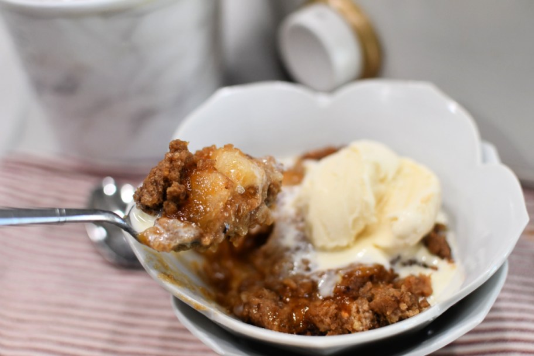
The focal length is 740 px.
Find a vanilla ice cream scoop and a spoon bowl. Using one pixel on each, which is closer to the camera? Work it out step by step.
Vanilla ice cream scoop: at (368, 198), depth: about 24.7 cm
Spoon bowl: at (111, 232), depth: about 29.3 cm
Depths: 24.7 < 29.3
Closer to the camera: vanilla ice cream scoop
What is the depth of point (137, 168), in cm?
32.8
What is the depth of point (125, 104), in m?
0.31
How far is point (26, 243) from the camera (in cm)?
29.7
